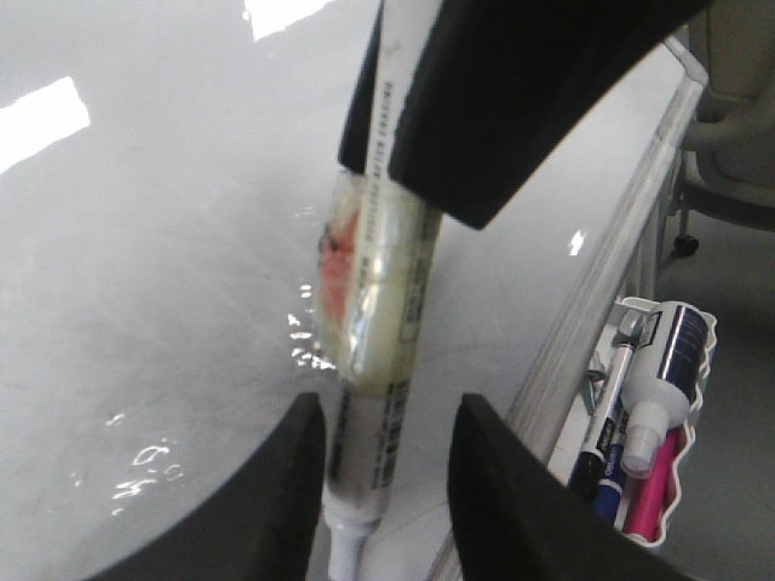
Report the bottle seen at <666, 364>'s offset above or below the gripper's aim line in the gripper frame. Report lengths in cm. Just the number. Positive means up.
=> -13
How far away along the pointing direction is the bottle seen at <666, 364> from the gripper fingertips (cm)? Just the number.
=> 26
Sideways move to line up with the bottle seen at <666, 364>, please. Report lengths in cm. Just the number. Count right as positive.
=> 19
